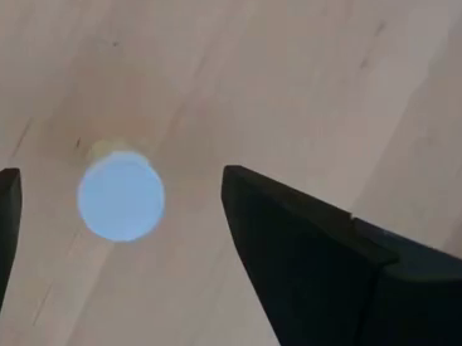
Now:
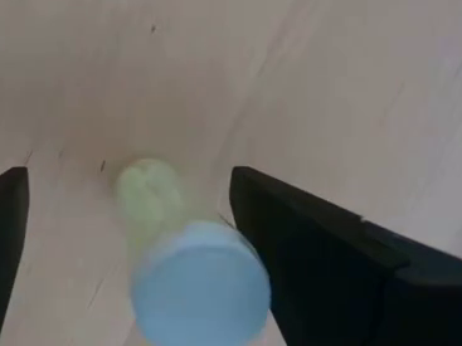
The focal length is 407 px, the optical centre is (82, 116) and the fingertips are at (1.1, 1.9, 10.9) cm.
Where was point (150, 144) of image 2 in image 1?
[113, 126]
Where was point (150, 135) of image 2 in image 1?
[113, 119]
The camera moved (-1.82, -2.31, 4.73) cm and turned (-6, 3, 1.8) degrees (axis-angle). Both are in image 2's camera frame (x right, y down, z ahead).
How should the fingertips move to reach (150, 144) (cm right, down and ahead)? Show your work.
Same point in image 1: (113, 126)
Lens distortion: small
Without the rotation = (113, 126) rotated by (6, -3, -1.8) degrees = (91, 83)
Disparity in y = 83 − 144 = -61 px
Pixels from centre = 83 − 116 = -33 px
Depth = (focal length × move down − pixels from centre × move ahead) ÷ disparity = (407 × (-2.31) − (-33) × 4.73) ÷ (-61) = (-940.17 − (-156.09)) ÷ (-61) = -784.08 ÷ (-61) = 12.9 cm
Right of the camera = (x − centre x) × depth ÷ focal length = (150 − 82) × 12.9 ÷ 407 = 2.2 cm
Down from the camera = (y − centre y) × depth ÷ focal length = (144 − 116) × 12.9 ÷ 407 = 0.9 cm
From the fingertips = (right, down, depth) − fingertips = (2.2, 0.9, 12.9) − (1.1, 1.9, 10.9) = (1.1, -1.0, 2.0) cm
Between the fingers? no
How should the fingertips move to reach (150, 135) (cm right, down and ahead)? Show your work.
Same point in image 1: (113, 119)
Lens distortion: small
Without the rotation = (113, 119) rotated by (6, -3, -1.8) degrees = (91, 76)
Disparity in x = 91 − 150 = -59 px
Pixels from centre = 91 − 82 = 9 px
Depth = (focal length × move right − pixels from centre × move ahead) ÷ disparity = (407 × (-1.82) − 9 × 4.73) ÷ (-59) = (-740.74 − 42.57) ÷ (-59) = -783.31 ÷ (-59) = 13.3 cm
Right of the camera = (x − centre x) × depth ÷ focal length = (150 − 82) × 13.3 ÷ 407 = 2.2 cm
Down from the camera = (y − centre y) × depth ÷ focal length = (135 − 116) × 13.3 ÷ 407 = 0.6 cm
From the fingertips = (right, down, depth) − fingertips = (2.2, 0.6, 13.3) − (1.1, 1.9, 10.9) = (1.1, -1.3, 2.4) cm
Between the fingers? no
